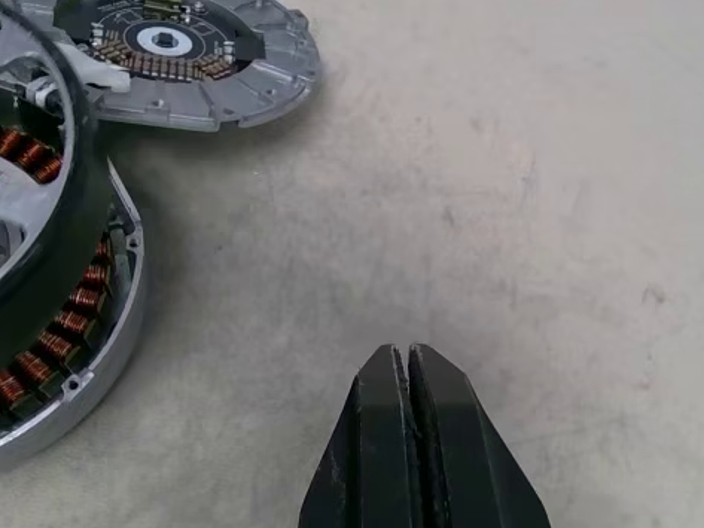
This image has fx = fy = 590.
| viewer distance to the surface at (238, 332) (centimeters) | 13.4 |
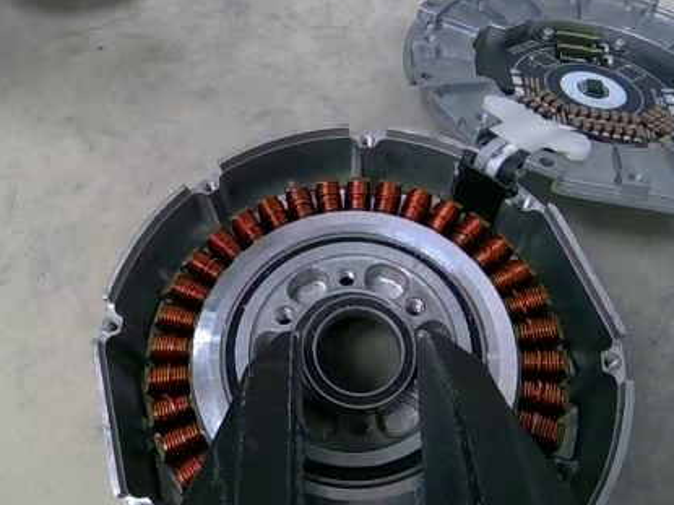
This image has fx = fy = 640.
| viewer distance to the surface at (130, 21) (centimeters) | 17.3 |
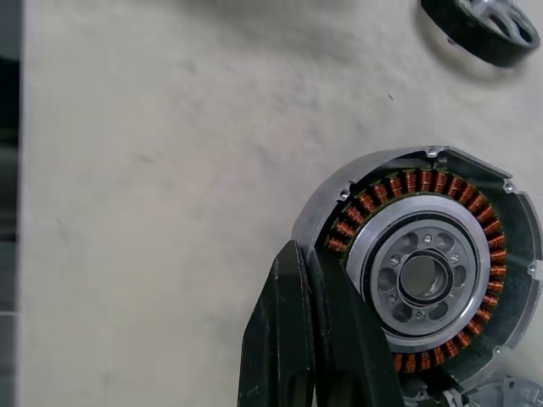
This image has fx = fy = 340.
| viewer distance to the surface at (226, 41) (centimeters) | 19.3 |
